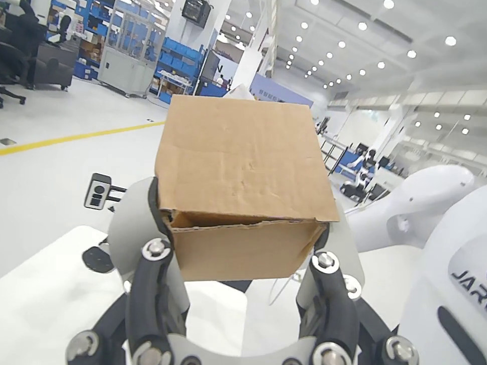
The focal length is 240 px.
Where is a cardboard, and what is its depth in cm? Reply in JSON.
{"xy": [247, 203], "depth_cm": 10.3}
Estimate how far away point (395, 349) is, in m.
0.071
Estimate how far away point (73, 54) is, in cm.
389.7
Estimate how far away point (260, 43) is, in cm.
709.2
